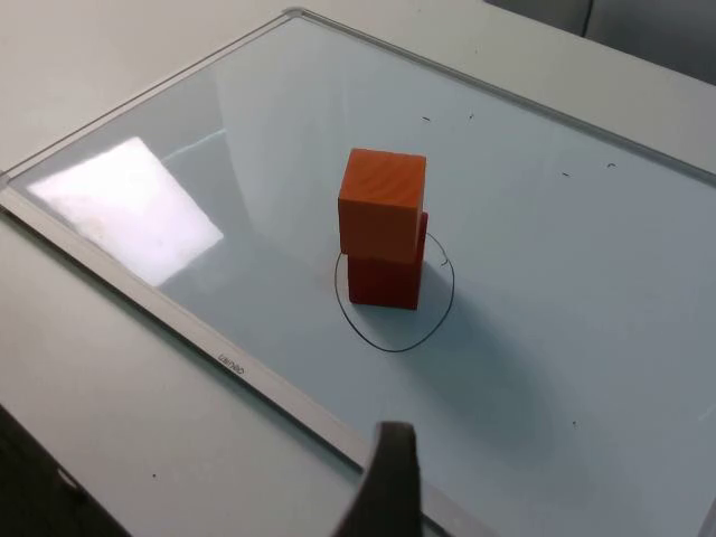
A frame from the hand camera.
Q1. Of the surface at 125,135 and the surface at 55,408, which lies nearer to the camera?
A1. the surface at 55,408

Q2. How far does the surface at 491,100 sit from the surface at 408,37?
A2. 147 millimeters

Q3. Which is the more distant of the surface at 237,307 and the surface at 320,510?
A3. the surface at 237,307

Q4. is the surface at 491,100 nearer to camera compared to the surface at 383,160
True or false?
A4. false

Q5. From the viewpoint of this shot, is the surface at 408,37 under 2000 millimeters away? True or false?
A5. true

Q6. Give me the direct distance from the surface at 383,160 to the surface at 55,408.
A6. 259 millimeters

